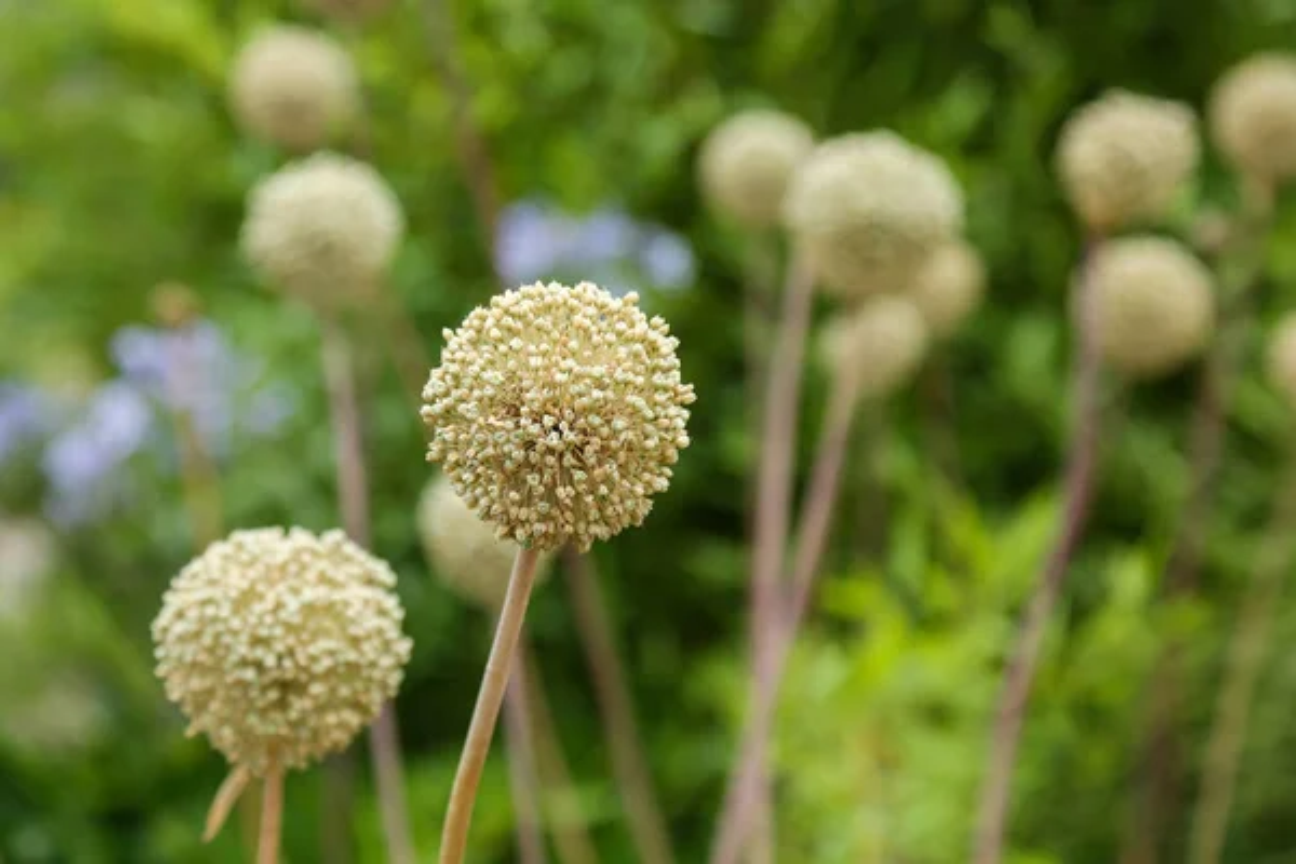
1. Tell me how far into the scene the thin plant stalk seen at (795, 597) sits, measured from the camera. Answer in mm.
848 millimeters
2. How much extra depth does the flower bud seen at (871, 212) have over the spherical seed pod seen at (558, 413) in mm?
326 millimeters
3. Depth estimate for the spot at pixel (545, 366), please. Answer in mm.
522 millimeters
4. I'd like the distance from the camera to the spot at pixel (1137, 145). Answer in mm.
884 millimeters
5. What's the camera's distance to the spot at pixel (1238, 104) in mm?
986 millimeters
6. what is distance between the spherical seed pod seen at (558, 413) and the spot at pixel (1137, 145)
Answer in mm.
430 millimeters
